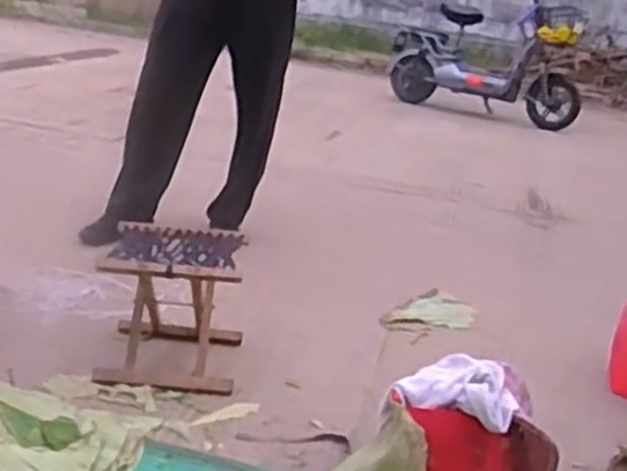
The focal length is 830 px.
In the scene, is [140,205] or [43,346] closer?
[43,346]

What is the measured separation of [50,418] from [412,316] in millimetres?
1087

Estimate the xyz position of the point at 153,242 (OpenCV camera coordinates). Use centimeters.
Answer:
(-36.4, 1.6, 186.9)

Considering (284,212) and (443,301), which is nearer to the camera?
(443,301)

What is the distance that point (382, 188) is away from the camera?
9.329 feet

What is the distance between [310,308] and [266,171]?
23.38 inches

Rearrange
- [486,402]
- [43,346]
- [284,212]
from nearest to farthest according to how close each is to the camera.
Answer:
[486,402] → [43,346] → [284,212]

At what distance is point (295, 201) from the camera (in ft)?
8.641

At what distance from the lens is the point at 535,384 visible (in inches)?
81.44

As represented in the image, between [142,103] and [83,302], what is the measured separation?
704 millimetres

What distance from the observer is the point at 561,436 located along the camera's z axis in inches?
75.19

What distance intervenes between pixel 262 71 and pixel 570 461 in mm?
1403

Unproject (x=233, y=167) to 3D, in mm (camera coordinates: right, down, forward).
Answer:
(-256, -218, 2626)

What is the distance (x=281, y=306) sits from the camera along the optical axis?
2250 millimetres

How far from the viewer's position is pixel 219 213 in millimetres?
2667

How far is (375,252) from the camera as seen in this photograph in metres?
2.524

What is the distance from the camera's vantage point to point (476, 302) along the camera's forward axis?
7.712 ft

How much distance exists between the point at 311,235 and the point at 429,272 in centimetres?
37.5

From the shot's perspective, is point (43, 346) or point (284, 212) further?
point (284, 212)

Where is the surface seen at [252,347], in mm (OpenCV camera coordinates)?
(-147, 271, 2004)

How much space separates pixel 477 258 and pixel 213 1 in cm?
110.3

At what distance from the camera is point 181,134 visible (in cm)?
255.9

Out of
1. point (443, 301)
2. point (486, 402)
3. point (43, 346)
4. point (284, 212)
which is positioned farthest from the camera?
point (284, 212)
